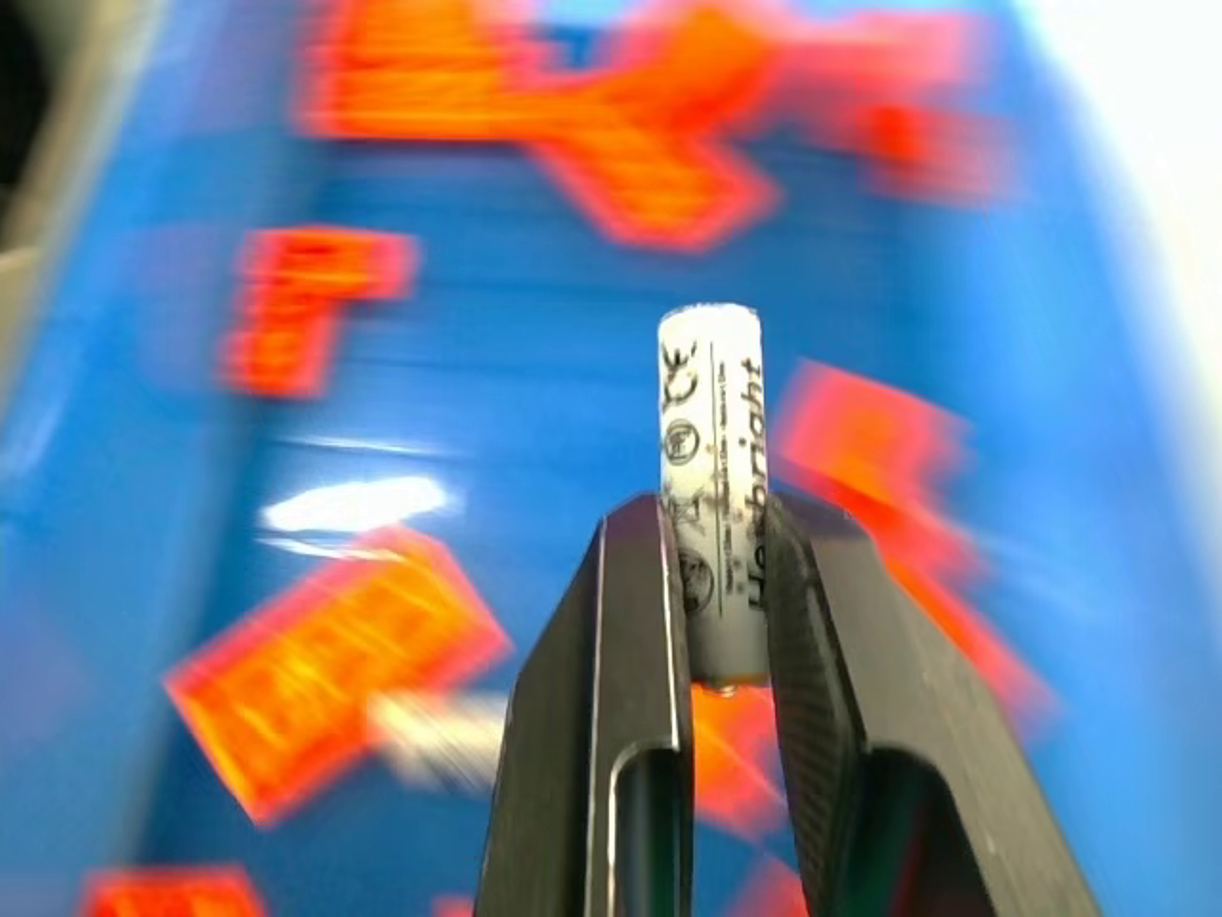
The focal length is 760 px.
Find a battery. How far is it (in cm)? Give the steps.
Pixel: (709, 461)
Opposite edges: (708, 304), (721, 686)
Span in the image = sqrt((721 - 708)**2 + (686 - 304)**2) = 382 px
Physical span ~ 4.8 cm
Depth = focal length * physical span / span in the image = 760 * 4.8 / 382 = 9.5 cm
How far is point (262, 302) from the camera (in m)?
0.200
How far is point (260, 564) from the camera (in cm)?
17.4
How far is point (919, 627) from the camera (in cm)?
6.5
